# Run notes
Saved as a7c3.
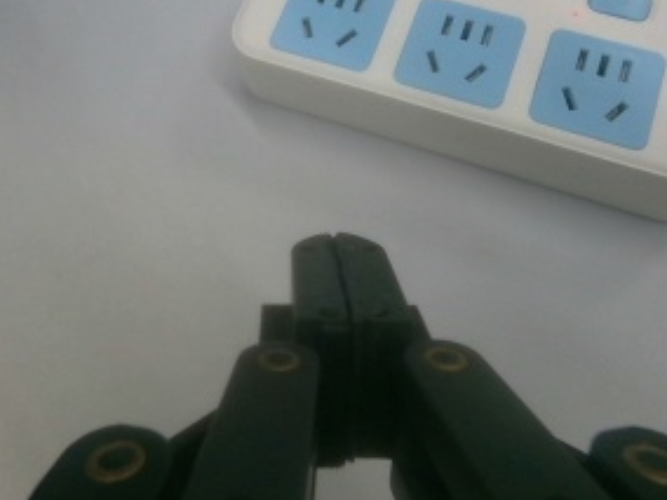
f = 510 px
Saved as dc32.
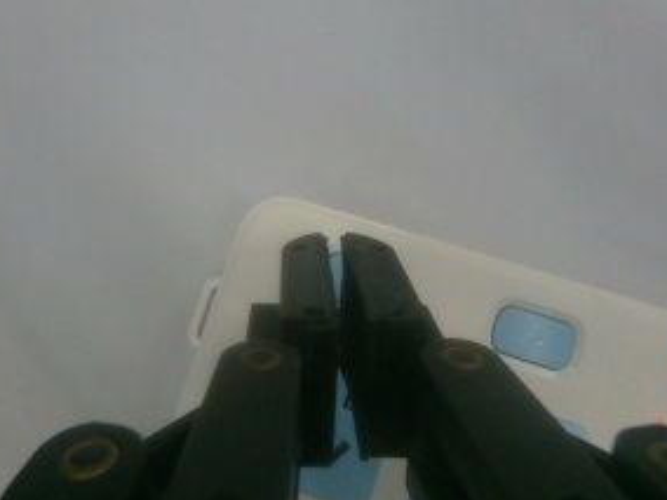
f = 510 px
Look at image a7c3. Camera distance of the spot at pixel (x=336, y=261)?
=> Maybe 10.8 cm.
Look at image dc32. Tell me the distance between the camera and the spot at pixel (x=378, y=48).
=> Close to 16.2 cm.
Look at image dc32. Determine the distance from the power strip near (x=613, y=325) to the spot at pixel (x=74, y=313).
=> I get 14.7 cm.
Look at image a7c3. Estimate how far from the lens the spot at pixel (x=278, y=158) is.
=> Depth: 18.8 cm.
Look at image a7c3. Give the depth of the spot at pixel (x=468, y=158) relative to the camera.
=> About 18.0 cm.
